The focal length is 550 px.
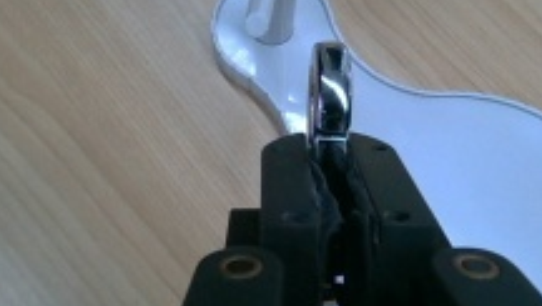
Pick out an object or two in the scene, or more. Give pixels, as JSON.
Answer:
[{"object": "shiny metal ring", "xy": [329, 96]}]

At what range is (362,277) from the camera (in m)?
0.083

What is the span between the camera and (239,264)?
0.249 feet

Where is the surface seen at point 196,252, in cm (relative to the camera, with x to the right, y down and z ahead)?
(-3.3, 4.5, 24.8)

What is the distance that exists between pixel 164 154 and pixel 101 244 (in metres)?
0.050

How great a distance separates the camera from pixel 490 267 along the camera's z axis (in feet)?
0.239

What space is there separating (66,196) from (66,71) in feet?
0.205

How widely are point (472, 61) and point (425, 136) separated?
52 mm

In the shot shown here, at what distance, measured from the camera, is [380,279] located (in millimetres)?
79

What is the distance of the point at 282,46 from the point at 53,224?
135 mm

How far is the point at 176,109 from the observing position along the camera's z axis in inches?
10.40

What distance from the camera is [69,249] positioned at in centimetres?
24.9

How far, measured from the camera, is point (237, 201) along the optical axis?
0.254m

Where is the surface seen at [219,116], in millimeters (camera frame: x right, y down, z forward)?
(-25, -18, 263)

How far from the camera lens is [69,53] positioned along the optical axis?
272mm

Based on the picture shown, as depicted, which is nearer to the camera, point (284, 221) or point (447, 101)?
point (284, 221)

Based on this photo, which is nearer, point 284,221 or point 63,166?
point 284,221
